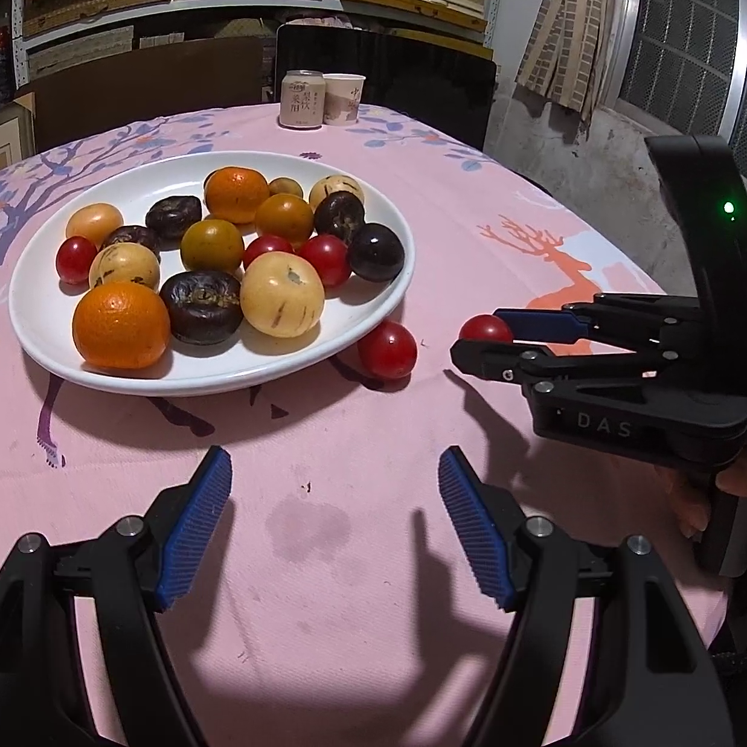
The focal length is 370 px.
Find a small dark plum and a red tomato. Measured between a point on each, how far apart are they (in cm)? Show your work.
Small dark plum: pixel (340, 214), depth ≈ 21.2 cm
Red tomato: pixel (324, 252), depth ≈ 19.9 cm
Difference in the image plane ≈ 3.0 cm
Depth difference = 21.2 − 19.9 = 1.3 cm
Straight-line distance = √(difference in the image plane² + depth difference²) = √(3.0² + 1.3²) = 3.3 cm
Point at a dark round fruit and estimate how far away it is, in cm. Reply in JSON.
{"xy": [203, 307], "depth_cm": 16.6}
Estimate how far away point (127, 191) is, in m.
0.250
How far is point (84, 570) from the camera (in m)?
0.061
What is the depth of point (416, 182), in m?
0.364
